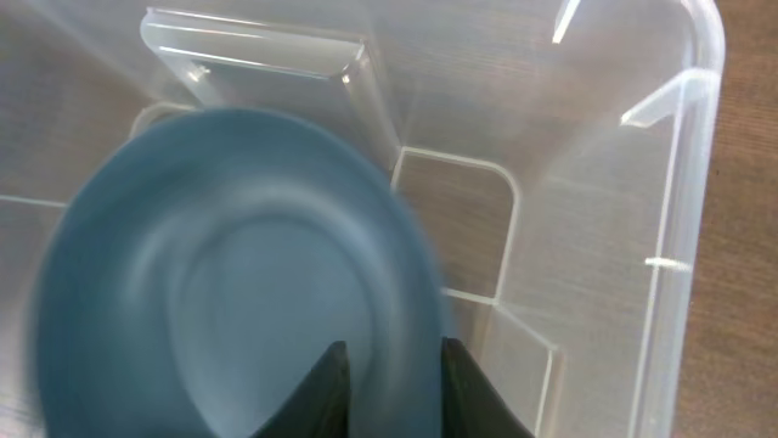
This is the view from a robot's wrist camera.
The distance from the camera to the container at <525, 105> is 9.2 inches.
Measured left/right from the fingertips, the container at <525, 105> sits 3.2 inches right.
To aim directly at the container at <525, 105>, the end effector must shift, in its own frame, up.
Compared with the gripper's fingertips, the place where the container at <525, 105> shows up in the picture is higher.
